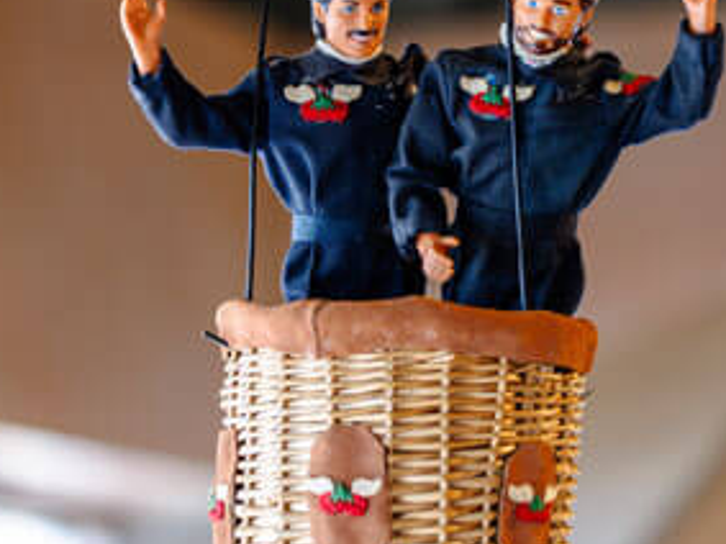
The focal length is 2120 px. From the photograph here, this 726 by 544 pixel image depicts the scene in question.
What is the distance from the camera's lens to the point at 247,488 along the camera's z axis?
878 mm

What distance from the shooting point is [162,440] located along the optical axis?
4.35m

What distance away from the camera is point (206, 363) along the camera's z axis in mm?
4584

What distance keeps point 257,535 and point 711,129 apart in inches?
156

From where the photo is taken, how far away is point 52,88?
4033 millimetres

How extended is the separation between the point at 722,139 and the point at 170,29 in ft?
4.17

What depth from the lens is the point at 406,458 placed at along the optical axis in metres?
0.84

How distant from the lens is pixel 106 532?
15.4ft

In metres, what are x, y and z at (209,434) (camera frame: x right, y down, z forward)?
(-0.33, 0.35, 4.54)

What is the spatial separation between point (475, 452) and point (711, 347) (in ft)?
6.22

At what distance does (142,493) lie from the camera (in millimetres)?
4633

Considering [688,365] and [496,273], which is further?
[688,365]

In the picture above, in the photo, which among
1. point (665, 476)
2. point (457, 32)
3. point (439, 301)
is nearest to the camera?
point (439, 301)

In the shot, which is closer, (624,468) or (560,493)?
(560,493)

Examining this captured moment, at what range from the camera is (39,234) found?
3.96m

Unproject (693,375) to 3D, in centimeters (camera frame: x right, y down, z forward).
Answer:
(41, 13, 262)

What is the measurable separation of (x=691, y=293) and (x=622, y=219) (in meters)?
0.25

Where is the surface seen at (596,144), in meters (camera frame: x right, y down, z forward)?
(0.09, -0.05, 0.86)

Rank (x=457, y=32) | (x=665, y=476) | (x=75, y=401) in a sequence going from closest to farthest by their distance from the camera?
1. (x=665, y=476)
2. (x=75, y=401)
3. (x=457, y=32)

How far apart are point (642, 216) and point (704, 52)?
3.95m

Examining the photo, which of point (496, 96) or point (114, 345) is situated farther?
point (114, 345)

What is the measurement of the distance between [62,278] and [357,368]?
3.25 meters

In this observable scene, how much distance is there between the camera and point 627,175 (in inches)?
187
